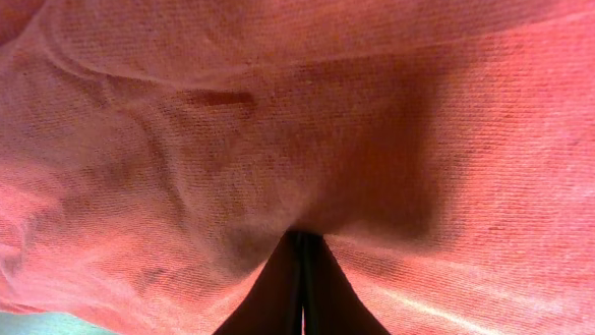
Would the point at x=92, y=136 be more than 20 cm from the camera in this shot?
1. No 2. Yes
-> 1.
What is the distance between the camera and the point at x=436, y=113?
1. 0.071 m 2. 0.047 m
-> 1.
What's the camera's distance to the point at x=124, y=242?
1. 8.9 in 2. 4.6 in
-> 2.
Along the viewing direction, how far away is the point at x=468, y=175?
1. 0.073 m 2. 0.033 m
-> 1.
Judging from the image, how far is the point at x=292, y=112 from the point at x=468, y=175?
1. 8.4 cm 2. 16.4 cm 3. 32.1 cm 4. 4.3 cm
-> 4.
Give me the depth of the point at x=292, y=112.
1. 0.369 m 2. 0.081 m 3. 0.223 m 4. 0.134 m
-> 2.
